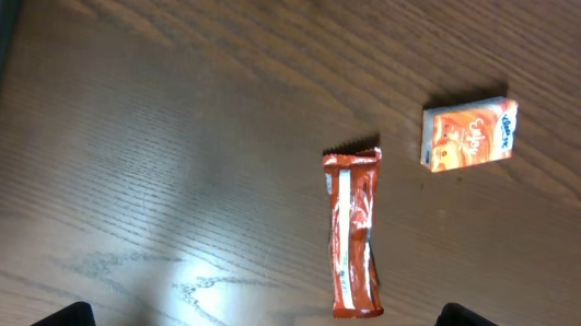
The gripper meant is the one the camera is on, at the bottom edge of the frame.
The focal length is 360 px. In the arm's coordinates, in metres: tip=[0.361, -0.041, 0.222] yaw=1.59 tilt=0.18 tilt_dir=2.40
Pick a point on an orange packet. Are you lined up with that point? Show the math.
Orange packet: pixel (469, 129)
Spot straight below the gripper: (230, 152)
Gap right in the image ≈ 0.199 m
Gap up in the image ≈ 0.023 m
Image right, in the arm's axes = (cos(yaw), sin(yaw)) = (cos(1.59), sin(1.59)) = (-0.019, 1.000)
Image up, in the arm's axes = (-sin(yaw), cos(yaw)) = (-1.000, -0.019)
Move = gap right × image right + gap up × image up = 0.199 × (-0.019, 1.000) + 0.023 × (-1.000, -0.019) = (-0.027, 0.199) m
New position = tip + move = (0.361, -0.041) + (-0.027, 0.199) = (0.334, 0.158) m
Length of the move = √((-0.027)² + 0.199²) = 0.201 m
Lined up (within 0.02 m)? 0.201 ≥ 0.02, so no
